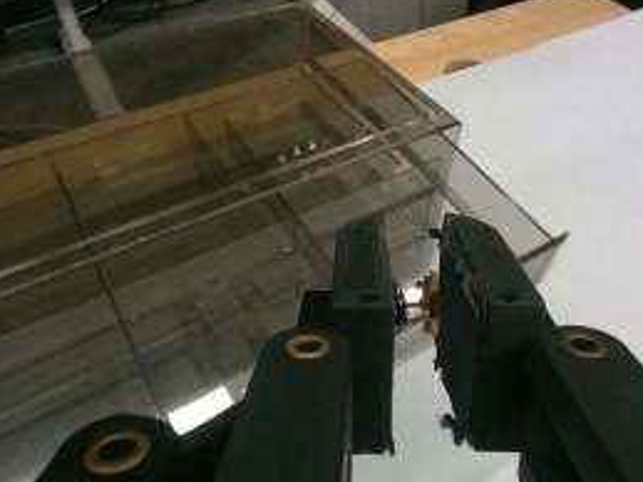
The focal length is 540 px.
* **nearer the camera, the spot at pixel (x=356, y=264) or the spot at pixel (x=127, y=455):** The spot at pixel (x=127, y=455).
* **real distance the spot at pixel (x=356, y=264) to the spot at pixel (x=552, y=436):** 40 mm.
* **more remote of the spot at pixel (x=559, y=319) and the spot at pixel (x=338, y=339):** The spot at pixel (x=559, y=319).
